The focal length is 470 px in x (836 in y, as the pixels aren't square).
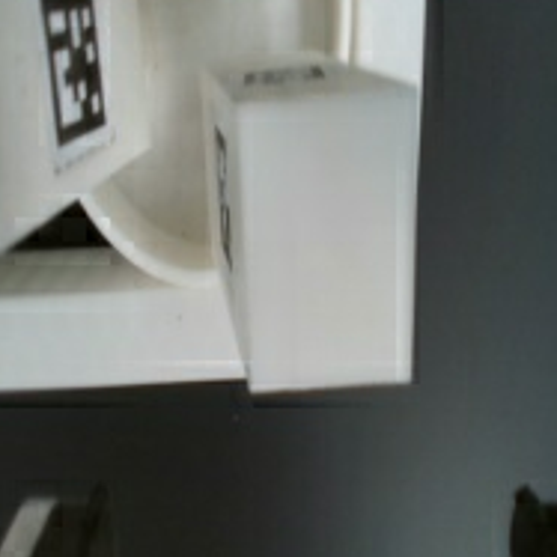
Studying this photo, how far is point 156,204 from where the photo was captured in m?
0.178

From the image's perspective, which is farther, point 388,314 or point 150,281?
point 150,281

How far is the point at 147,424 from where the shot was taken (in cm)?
20.6

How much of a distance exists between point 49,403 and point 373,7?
160 mm

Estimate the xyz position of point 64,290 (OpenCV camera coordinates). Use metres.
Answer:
(-0.075, 0.002, 0.166)

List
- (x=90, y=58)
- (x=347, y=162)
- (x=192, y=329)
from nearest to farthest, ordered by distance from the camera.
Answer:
(x=347, y=162), (x=90, y=58), (x=192, y=329)

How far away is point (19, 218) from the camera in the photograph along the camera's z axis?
0.100 metres

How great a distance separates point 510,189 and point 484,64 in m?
0.031

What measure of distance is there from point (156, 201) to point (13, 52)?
3.15 inches

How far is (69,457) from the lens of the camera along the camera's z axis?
0.208 m

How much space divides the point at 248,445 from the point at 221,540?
31 millimetres

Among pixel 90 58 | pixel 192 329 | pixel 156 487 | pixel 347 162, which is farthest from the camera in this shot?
pixel 156 487

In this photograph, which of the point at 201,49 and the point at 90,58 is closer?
the point at 90,58

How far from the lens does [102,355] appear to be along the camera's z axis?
6.60 inches

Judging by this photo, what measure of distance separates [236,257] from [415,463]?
13.6 cm

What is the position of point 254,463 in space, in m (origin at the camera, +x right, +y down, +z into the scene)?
(-0.011, 0.047, 0.211)

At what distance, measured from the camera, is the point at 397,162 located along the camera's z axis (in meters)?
0.092

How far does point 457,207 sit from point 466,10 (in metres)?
0.042

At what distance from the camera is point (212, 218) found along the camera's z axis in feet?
0.535

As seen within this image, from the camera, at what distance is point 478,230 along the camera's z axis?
19.1 cm

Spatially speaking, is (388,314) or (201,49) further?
(201,49)

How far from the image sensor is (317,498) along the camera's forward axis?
0.704 ft

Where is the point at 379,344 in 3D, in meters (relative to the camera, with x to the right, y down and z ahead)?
(0.021, 0.008, 0.099)
